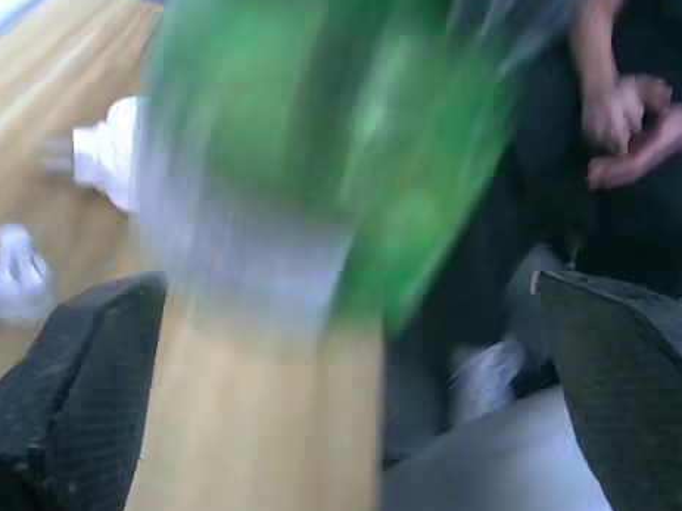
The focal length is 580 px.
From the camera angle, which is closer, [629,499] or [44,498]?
[44,498]

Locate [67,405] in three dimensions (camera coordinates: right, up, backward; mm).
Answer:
(-30, -16, -62)

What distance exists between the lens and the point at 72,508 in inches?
2.45

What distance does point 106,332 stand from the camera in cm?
7.3

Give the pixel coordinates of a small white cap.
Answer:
(15, 276)

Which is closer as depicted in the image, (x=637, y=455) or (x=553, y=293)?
(x=637, y=455)

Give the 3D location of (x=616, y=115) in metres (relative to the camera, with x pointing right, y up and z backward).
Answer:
(0.412, 0.211, -0.896)

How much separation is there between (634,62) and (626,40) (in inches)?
1.42

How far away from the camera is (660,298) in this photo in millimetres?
83

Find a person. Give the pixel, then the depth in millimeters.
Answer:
[638, 117], 898 millimeters

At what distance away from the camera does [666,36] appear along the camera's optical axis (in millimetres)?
921

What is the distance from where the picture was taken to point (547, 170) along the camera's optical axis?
94.5 cm

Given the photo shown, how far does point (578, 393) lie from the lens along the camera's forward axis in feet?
0.304

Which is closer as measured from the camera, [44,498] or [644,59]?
[44,498]

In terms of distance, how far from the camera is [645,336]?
0.251 ft

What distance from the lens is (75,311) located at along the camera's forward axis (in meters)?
0.075

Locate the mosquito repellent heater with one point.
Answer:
(115, 150)

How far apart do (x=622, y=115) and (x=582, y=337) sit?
91.9 cm

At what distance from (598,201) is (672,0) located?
32.1cm

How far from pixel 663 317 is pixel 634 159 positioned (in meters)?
0.913
